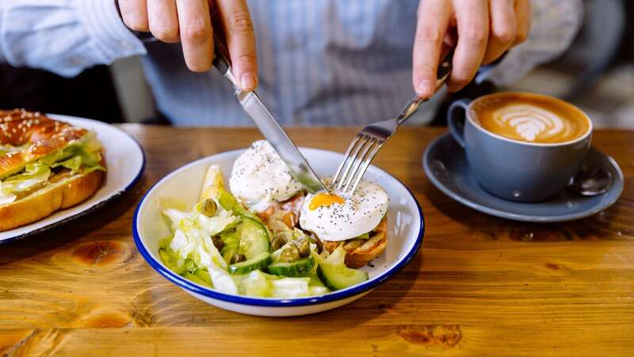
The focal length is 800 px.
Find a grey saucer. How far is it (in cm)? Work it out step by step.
Position in the image: (476, 198)
Edges: (425, 173), (614, 201)
Span in the image = √((614 − 425)² + (201 − 173)²) = 191 px
Physical span ≈ 15.5 cm
Depth = focal length × physical span / span in the image = 800 × 15.5 / 191 = 64.9 cm
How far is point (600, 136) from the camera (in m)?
0.780
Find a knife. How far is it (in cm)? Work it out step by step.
Position in the image: (267, 121)
Edges: (215, 26), (316, 191)
Span in the image = √((316 − 215)² + (191 − 26)²) = 193 px
Physical span ≈ 14.1 cm
Depth = focal length × physical span / span in the image = 800 × 14.1 / 193 = 58.4 cm
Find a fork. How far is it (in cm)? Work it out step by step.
Position in the image: (378, 138)
Edges: (332, 187), (452, 49)
Span in the image = √((452 − 332)² + (187 − 49)²) = 183 px
Physical span ≈ 13.6 cm
Depth = focal length × physical span / span in the image = 800 × 13.6 / 183 = 59.5 cm
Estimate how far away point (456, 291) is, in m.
0.557
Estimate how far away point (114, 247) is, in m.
0.595
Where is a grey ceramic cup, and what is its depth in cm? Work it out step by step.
Position in the image: (517, 158)
Edges: (452, 134), (572, 175)
Span in the image = √((572 − 452)² + (175 − 134)²) = 127 px
Physical span ≈ 10.0 cm
Depth = focal length × physical span / span in the image = 800 × 10.0 / 127 = 63.0 cm
